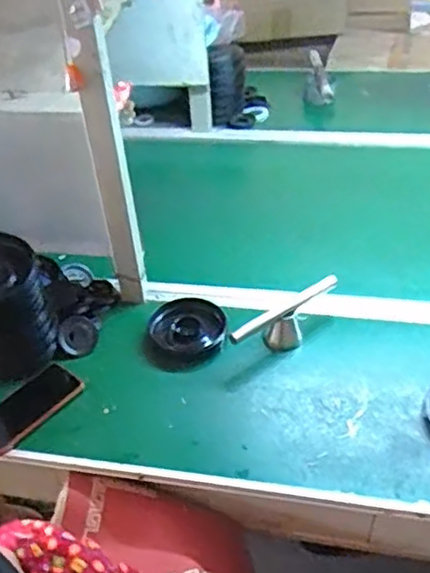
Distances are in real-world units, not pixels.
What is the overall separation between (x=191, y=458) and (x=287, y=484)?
131mm

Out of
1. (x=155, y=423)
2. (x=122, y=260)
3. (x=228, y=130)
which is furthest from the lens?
(x=228, y=130)

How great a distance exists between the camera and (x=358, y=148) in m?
1.477

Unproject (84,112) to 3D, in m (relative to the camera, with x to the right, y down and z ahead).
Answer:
(-0.184, -0.242, 0.926)

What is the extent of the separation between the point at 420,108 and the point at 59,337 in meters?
1.112

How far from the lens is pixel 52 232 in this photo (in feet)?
3.577

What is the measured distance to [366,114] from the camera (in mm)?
1686

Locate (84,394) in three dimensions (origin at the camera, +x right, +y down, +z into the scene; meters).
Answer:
(-0.193, 0.160, 0.944)

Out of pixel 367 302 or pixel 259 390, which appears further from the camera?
pixel 367 302

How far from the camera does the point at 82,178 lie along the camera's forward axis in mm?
1008

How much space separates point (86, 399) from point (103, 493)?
5.57 inches

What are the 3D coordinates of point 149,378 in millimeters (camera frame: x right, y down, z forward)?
(-99, 140, 969)

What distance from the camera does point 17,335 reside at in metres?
0.947

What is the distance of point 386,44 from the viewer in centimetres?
212.6

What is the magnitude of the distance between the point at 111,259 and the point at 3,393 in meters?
0.277

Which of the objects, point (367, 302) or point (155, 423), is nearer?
point (155, 423)

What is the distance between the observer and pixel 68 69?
0.872 meters

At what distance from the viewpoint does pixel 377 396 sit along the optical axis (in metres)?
0.924

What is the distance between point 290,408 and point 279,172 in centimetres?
68.5

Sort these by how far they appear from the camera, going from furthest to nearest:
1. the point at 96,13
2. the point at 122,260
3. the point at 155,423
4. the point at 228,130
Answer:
1. the point at 228,130
2. the point at 122,260
3. the point at 155,423
4. the point at 96,13

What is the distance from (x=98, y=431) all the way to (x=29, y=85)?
20.11 inches

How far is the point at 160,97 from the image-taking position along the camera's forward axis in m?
1.571

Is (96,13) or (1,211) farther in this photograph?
(1,211)
